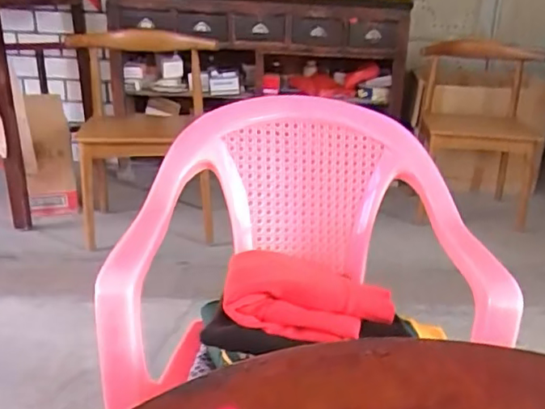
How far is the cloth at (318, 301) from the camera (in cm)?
82.7
